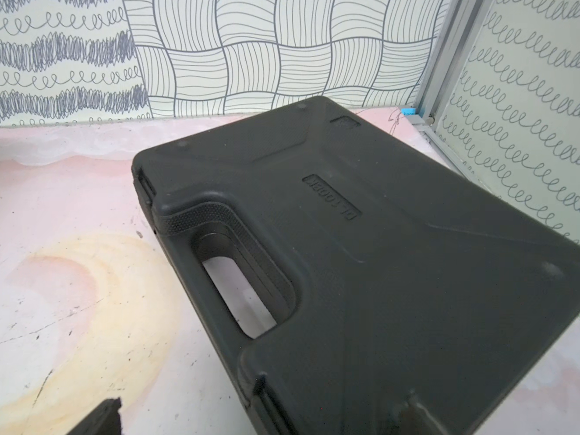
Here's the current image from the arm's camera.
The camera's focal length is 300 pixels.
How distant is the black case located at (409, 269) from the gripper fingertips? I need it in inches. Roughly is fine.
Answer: About 4 inches
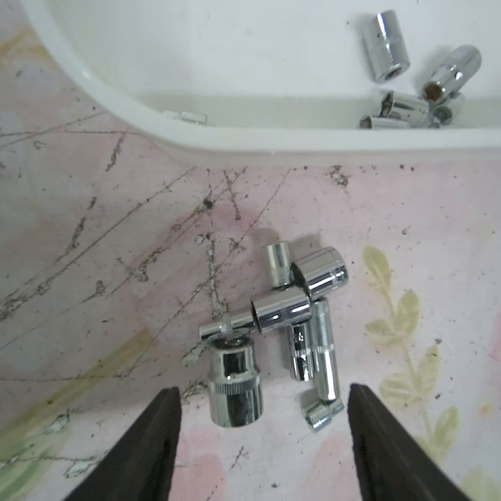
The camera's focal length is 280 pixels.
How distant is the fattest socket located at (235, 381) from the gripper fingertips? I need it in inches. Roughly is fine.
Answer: About 1 inch
